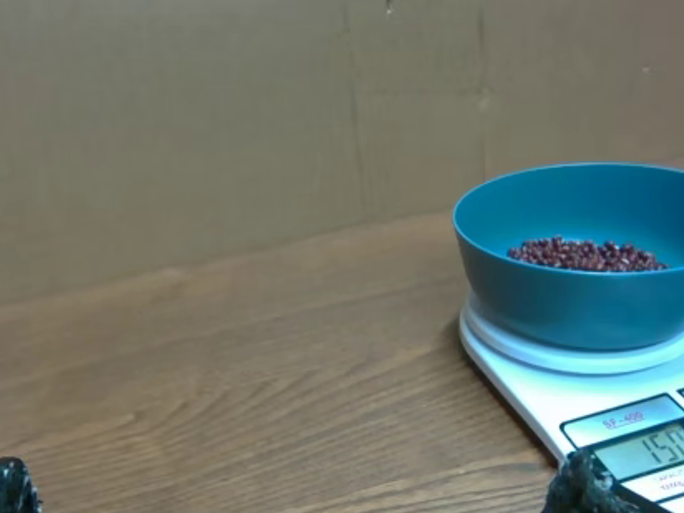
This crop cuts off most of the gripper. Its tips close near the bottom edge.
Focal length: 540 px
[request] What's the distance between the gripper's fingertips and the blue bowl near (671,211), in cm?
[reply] 37.8
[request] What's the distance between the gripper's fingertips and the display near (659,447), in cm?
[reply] 26.1
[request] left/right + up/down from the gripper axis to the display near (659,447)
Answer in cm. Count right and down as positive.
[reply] 18.5, 11.7
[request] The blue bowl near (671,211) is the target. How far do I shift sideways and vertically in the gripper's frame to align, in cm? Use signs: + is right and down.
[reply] 25.1, 3.4
